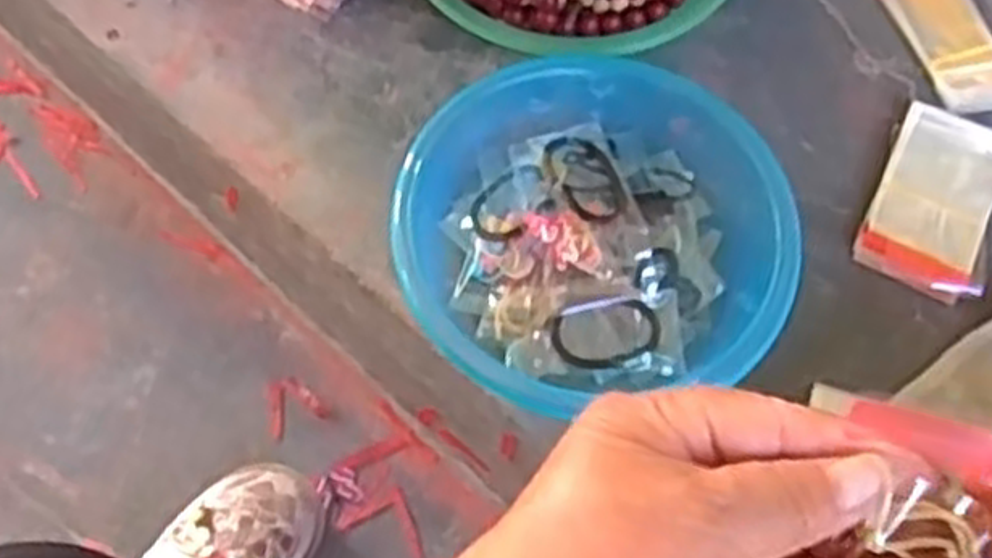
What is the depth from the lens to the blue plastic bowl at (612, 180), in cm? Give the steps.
Opposite edges: (387, 239), (802, 239)
True span across the line of sight ~ 25.3 cm
Span in pixels = 802 - 387 = 415 px
Focal length ~ 1080 px
Distance from the camera = focal length * true span / span in pixels = 1080 * 25.3 / 415 = 65.8 cm
